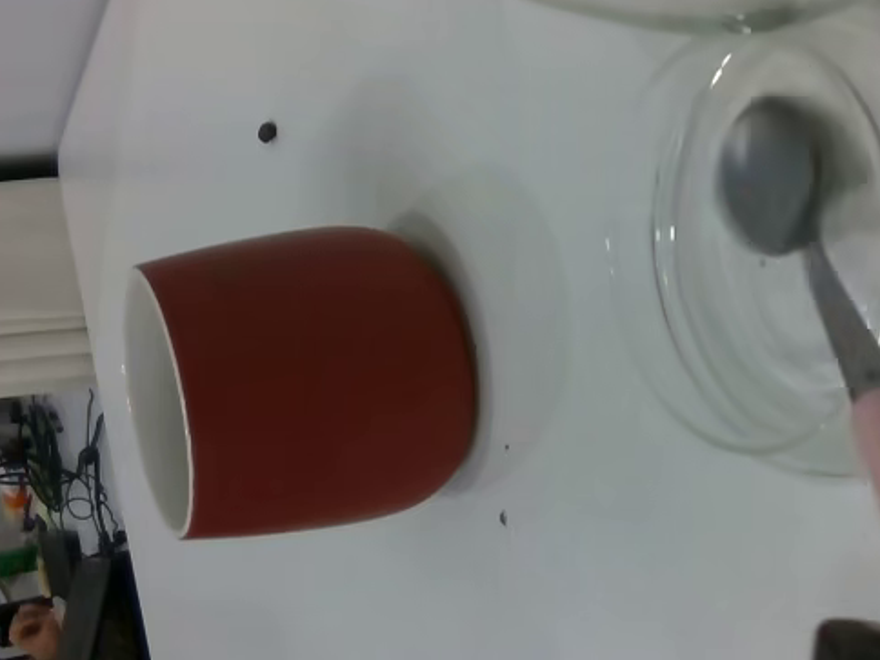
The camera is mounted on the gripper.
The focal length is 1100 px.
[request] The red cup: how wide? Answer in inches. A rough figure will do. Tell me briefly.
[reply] About 4 in across.
